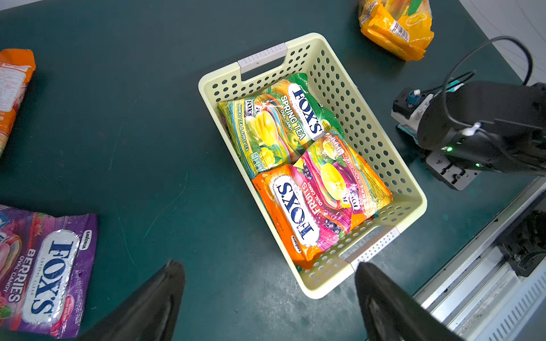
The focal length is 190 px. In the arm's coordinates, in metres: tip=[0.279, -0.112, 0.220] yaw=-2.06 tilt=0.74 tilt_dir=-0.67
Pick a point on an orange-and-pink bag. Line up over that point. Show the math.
Orange-and-pink bag: pixel (318, 206)
Going straight down, the gripper lands at: (248, 236)
Error right in the image ≈ 0.094 m
Error up in the image ≈ 0.039 m
Image right, in the arm's axes = (cos(yaw), sin(yaw)) = (cos(-2.06), sin(-2.06)) = (-0.470, -0.883)
Image up, in the arm's axes = (-sin(yaw), cos(yaw)) = (0.883, -0.470)
Move = error right × image right + error up × image up = 0.094 × (-0.470, -0.883) + 0.039 × (0.883, -0.470) = (-0.010, -0.101) m
Goal = tip + move = (0.279, -0.112) + (-0.010, -0.101) = (0.269, -0.213) m
Distance to move = √((-0.010)² + (-0.101)²) = 0.101 m
Already lined up (within 0.02 m)? 0.101 ≥ 0.02, so no
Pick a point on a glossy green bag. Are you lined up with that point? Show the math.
Glossy green bag: pixel (275, 124)
Going straight down, the gripper lands at: (248, 236)
Error right in the image ≈ 0.035 m
Error up in the image ≈ 0.157 m
Image right, in the arm's axes = (cos(yaw), sin(yaw)) = (cos(-2.06), sin(-2.06)) = (-0.470, -0.883)
Image up, in the arm's axes = (-sin(yaw), cos(yaw)) = (0.883, -0.470)
Move = error right × image right + error up × image up = 0.035 × (-0.470, -0.883) + 0.157 × (0.883, -0.470) = (0.122, -0.105) m
Goal = tip + move = (0.279, -0.112) + (0.122, -0.105) = (0.401, -0.217) m
Distance to move = √(0.122² + (-0.105)²) = 0.161 m
Lined up (within 0.02 m)? 0.161 ≥ 0.02, so no
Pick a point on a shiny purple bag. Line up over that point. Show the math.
Shiny purple bag: pixel (51, 271)
Going straight down, the gripper lands at: (248, 236)
Error right in the image ≈ -0.234 m
Error up in the image ≈ -0.032 m
Image right, in the arm's axes = (cos(yaw), sin(yaw)) = (cos(-2.06), sin(-2.06)) = (-0.470, -0.883)
Image up, in the arm's axes = (-sin(yaw), cos(yaw)) = (0.883, -0.470)
Move = error right × image right + error up × image up = -0.234 × (-0.470, -0.883) + (-0.032) × (0.883, -0.470) = (0.082, 0.222) m
Goal = tip + move = (0.279, -0.112) + (0.082, 0.222) = (0.361, 0.110) m
Distance to move = √(0.082² + 0.222²) = 0.237 m
Already lined up (within 0.02 m)? 0.237 ≥ 0.02, so no
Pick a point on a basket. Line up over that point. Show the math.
Basket: pixel (363, 118)
Going straight down, the gripper lands at: (248, 236)
Error right in the image ≈ 0.168 m
Error up in the image ≈ 0.162 m
Image right, in the arm's axes = (cos(yaw), sin(yaw)) = (cos(-2.06), sin(-2.06)) = (-0.470, -0.883)
Image up, in the arm's axes = (-sin(yaw), cos(yaw)) = (0.883, -0.470)
Move = error right × image right + error up × image up = 0.168 × (-0.470, -0.883) + 0.162 × (0.883, -0.470) = (0.064, -0.224) m
Goal = tip + move = (0.279, -0.112) + (0.064, -0.224) = (0.343, -0.336) m
Distance to move = √(0.064² + (-0.224)²) = 0.233 m
Already lined up (within 0.02 m)? 0.233 ≥ 0.02, so no
